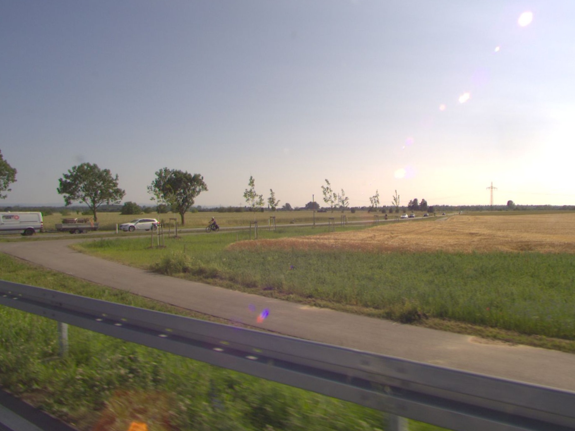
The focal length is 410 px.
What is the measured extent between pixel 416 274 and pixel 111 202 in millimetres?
56801

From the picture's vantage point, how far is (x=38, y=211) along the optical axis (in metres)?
44.0

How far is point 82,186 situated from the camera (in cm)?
6029

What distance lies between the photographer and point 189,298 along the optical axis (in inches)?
583

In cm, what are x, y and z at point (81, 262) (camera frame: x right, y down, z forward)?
(-1057, 236, 2230)

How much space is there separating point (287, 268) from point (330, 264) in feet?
8.75

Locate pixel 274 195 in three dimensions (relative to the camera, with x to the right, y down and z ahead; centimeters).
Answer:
(-141, -229, 4902)

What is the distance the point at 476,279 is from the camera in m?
17.4

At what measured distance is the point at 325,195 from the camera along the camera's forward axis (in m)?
50.8

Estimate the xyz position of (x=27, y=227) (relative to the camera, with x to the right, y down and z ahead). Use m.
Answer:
(-25.59, 1.17, 43.26)

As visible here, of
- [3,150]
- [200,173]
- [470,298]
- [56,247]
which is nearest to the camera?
[470,298]

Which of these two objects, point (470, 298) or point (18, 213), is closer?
point (470, 298)

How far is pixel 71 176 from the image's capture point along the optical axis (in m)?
60.4

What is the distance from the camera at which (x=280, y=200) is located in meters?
49.1

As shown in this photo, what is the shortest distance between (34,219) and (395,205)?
55.9 metres

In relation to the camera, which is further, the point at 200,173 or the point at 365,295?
the point at 200,173

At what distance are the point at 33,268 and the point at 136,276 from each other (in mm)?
5622

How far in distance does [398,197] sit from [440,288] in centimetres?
6420

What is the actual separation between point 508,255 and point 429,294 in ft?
47.2

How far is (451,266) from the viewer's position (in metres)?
20.1

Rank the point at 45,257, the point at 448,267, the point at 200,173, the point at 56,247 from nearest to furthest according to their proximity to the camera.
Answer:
the point at 448,267 < the point at 45,257 < the point at 56,247 < the point at 200,173

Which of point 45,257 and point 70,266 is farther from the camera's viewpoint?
point 45,257

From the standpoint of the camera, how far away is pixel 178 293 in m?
15.8
